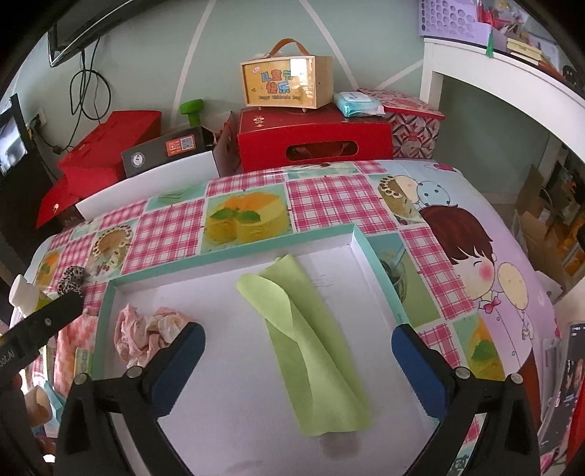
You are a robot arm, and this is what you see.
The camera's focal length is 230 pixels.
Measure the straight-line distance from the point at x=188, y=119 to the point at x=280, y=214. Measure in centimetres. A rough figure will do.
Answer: About 54 cm
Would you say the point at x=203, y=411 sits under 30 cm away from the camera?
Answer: Yep
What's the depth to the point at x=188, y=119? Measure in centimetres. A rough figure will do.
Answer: About 53 cm
